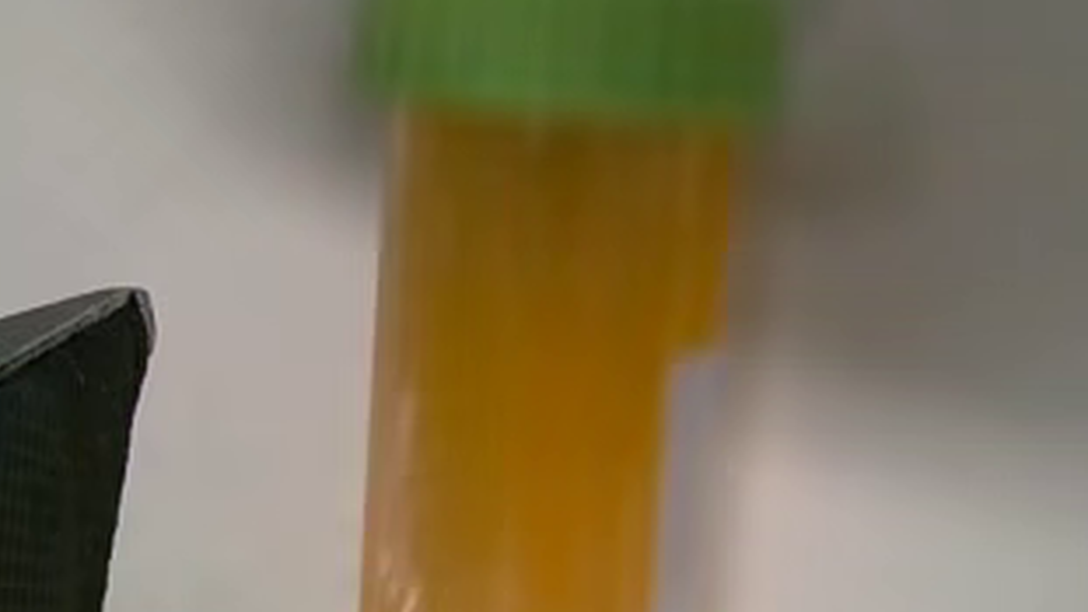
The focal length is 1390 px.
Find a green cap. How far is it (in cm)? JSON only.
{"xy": [575, 33], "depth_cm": 10.5}
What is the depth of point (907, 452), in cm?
11.9
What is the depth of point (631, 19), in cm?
10.6
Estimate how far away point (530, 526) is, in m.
0.12
